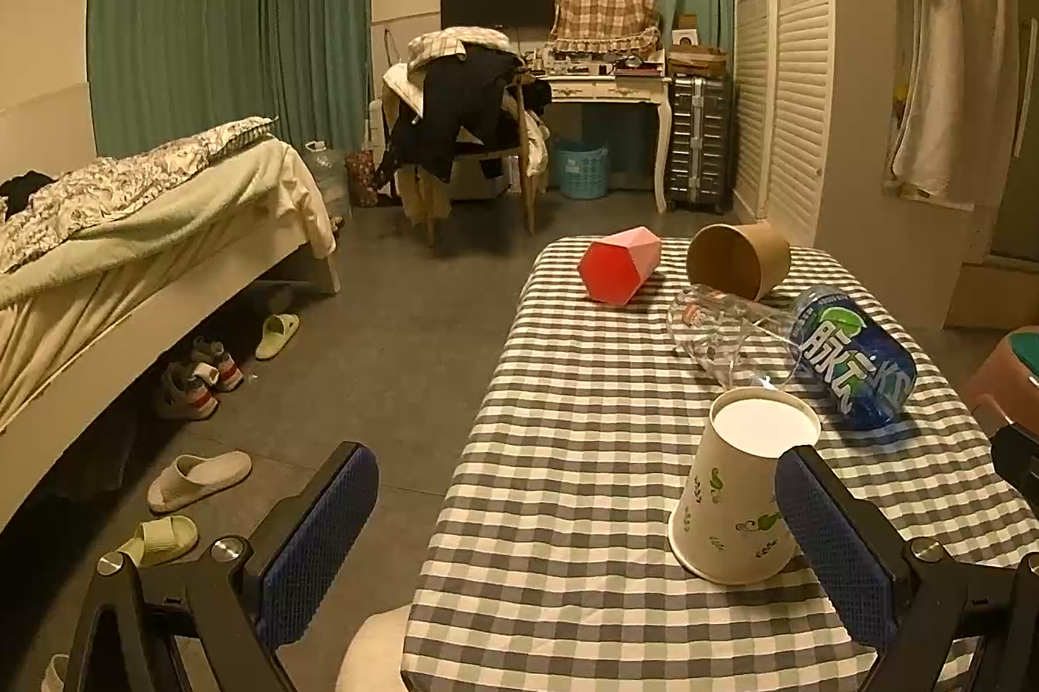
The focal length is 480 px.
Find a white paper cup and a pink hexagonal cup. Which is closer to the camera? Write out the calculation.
White paper cup: pixel (731, 535), depth ≈ 19.5 cm
Pink hexagonal cup: pixel (617, 263), depth ≈ 45.8 cm
Comparison: 19.5 < 45.8
Closer to the camera: white paper cup
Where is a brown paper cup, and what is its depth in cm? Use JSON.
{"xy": [721, 252], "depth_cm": 46.5}
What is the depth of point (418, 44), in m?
1.528
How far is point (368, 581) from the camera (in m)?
0.678
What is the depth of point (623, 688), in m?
0.157
